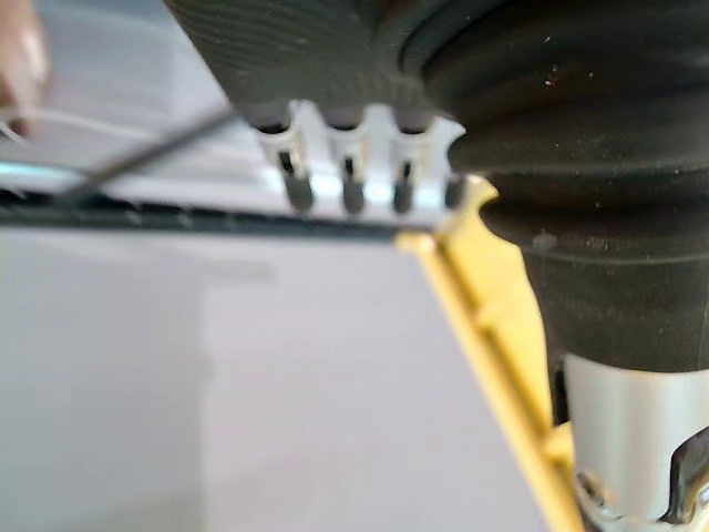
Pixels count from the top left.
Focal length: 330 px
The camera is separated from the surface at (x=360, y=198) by 16.7 centimeters.
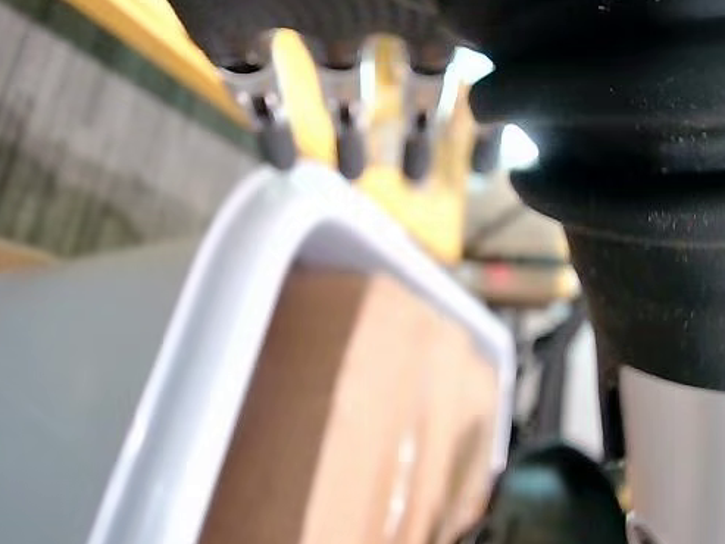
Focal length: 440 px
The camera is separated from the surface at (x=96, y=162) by 55.8 centimeters.
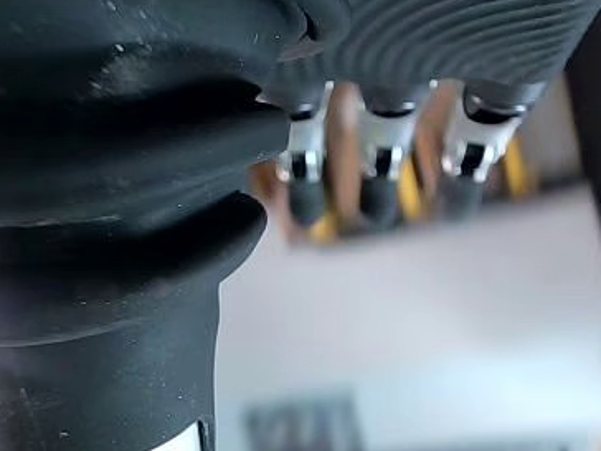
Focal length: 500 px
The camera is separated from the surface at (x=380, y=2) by 6.7 centimeters.
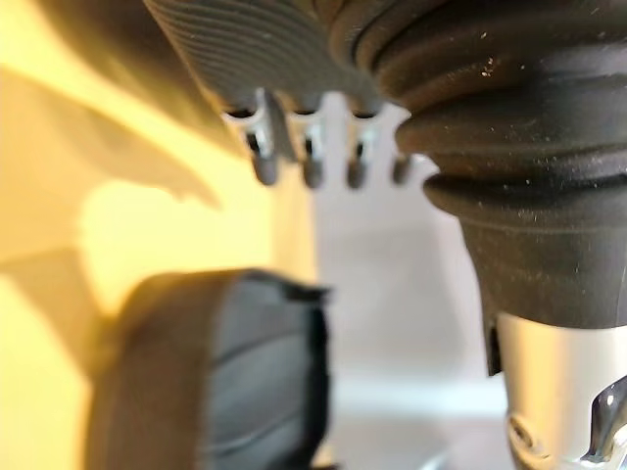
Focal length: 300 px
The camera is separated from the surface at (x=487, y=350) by 6.2 centimeters.
